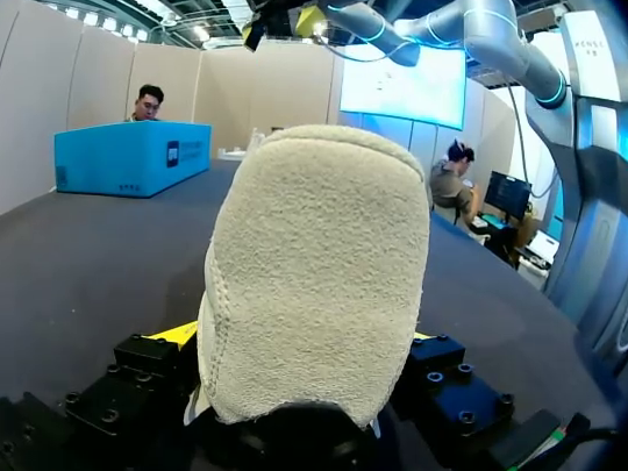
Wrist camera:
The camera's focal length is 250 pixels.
In camera coordinates, the surface at (195,55) has a depth of 1.93 m.
The surface at (320,350) is at a depth of 0.05 m.
The segment joining the surface at (380,91) and the surface at (195,55) has a length of 2.01 m.
As the crow flies, the surface at (335,63) to the surface at (366,118) is 0.64 m.
